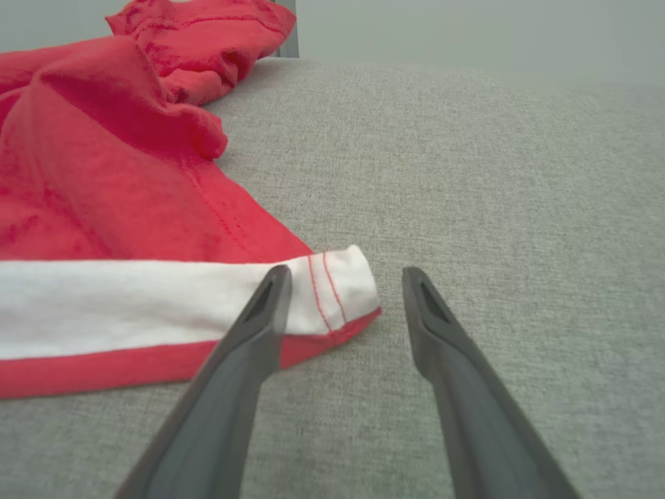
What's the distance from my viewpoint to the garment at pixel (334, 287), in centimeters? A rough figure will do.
around 11 centimeters

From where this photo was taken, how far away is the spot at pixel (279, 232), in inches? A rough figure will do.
around 5 inches

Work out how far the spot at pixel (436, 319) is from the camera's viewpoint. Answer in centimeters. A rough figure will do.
around 9 centimeters

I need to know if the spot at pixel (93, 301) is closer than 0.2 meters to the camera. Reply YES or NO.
YES

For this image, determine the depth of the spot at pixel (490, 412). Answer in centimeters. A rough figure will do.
around 6 centimeters

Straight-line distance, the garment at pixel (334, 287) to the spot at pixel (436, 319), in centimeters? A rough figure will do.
around 3 centimeters

